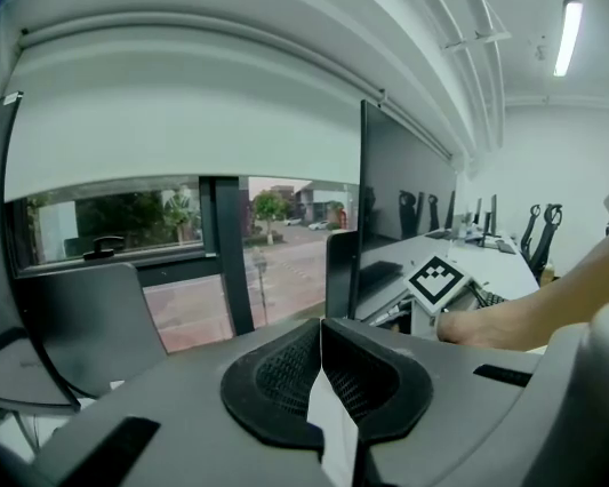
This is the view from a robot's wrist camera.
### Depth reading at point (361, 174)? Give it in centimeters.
21.3 centimetres

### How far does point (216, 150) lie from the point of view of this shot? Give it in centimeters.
45.8 centimetres

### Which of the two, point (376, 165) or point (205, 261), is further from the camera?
point (205, 261)

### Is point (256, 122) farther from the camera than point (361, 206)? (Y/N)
Y

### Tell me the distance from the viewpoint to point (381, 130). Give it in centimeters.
21.1 centimetres

